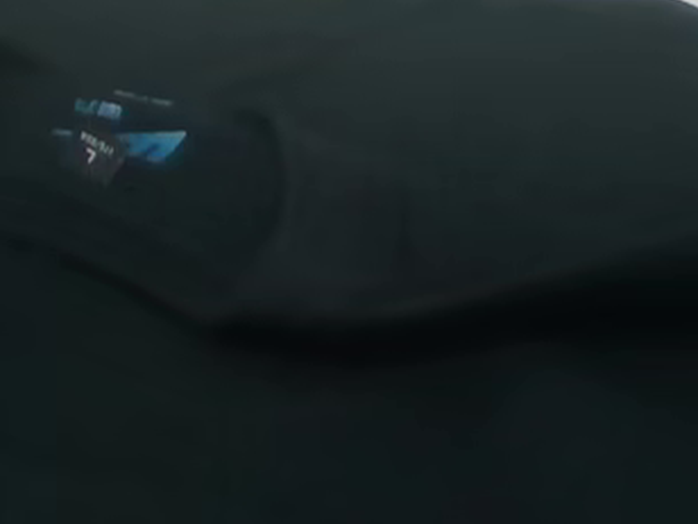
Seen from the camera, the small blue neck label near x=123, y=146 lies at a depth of sixteen inches.
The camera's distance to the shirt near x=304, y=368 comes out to twelve inches.
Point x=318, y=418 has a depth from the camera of eleven inches.
